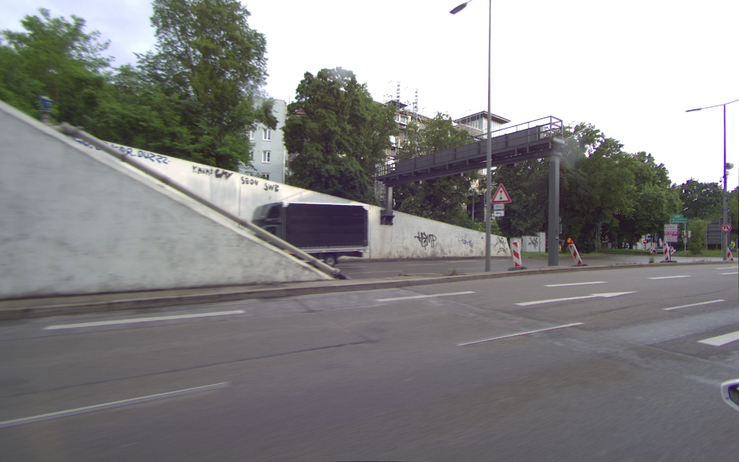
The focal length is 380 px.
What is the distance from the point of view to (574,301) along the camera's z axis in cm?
854

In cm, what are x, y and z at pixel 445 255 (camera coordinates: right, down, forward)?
(578, 164, 2984)

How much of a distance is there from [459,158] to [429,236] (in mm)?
9836

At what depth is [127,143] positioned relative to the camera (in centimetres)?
2281

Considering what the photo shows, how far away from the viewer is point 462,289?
388 inches

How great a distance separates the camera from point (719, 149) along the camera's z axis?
27.9 m

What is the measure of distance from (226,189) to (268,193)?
97.9 inches

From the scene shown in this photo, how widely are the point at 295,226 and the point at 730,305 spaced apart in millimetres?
16093

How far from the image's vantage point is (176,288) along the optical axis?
8.54m

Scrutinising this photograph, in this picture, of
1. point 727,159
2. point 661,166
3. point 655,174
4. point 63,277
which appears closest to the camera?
point 63,277

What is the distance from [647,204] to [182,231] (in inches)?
2785

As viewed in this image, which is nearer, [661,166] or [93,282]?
[93,282]

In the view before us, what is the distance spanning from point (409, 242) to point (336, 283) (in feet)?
63.8

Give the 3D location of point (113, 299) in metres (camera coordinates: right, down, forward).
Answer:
(-4.88, 1.20, 7.14)

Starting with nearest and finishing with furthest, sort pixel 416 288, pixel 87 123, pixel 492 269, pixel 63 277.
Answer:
1. pixel 63 277
2. pixel 416 288
3. pixel 492 269
4. pixel 87 123

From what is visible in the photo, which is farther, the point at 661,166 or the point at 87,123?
the point at 661,166

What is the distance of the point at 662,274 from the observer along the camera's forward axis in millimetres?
14407

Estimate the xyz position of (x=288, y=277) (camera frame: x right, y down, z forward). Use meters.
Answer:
(-2.25, 1.11, 10.15)

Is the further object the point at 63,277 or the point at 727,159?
the point at 727,159

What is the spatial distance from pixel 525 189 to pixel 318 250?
98.8 feet

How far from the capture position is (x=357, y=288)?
32.4 ft

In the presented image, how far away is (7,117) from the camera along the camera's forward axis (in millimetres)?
7206

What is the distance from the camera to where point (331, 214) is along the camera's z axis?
66.5 ft
